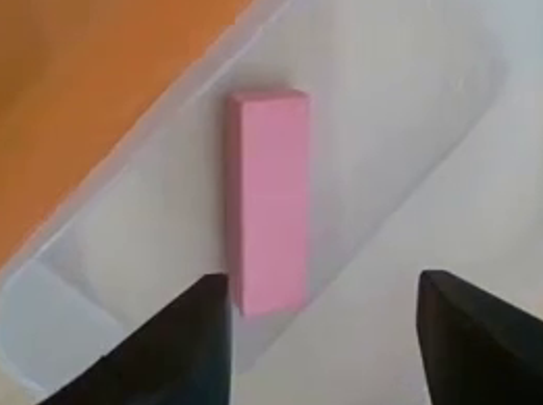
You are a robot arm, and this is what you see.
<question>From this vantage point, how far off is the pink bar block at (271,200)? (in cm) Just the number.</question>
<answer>22.3</answer>
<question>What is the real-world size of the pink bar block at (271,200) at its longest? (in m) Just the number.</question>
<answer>0.079</answer>
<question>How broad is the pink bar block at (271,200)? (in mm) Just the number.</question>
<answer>28</answer>
